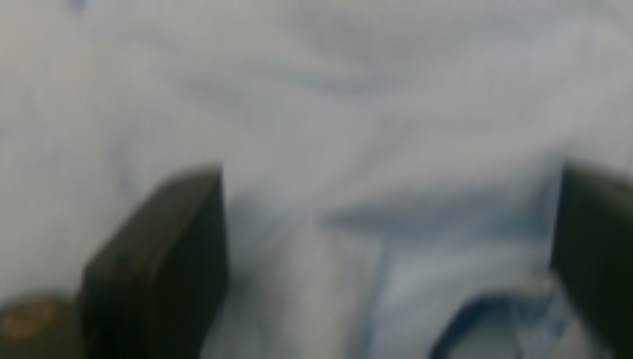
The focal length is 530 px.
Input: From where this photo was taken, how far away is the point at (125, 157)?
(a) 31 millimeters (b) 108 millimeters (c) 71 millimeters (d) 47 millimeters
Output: (b) 108 millimeters
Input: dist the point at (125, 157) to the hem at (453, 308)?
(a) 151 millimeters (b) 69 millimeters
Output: (b) 69 millimeters
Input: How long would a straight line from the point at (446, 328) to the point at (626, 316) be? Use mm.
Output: 27 millimeters
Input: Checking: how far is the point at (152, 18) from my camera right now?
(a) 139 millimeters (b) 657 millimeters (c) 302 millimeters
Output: (a) 139 millimeters
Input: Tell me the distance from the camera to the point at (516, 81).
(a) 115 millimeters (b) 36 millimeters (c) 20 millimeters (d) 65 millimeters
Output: (a) 115 millimeters
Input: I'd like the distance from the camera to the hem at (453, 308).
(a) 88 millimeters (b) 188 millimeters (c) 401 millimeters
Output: (a) 88 millimeters
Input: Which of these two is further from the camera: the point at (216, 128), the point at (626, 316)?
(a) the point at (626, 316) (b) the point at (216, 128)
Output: (b) the point at (216, 128)
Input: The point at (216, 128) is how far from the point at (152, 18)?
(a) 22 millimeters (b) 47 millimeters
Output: (b) 47 millimeters
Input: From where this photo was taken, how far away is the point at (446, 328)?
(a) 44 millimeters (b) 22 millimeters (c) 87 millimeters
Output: (c) 87 millimeters
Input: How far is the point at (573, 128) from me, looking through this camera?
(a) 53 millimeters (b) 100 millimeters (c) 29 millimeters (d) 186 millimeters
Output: (b) 100 millimeters
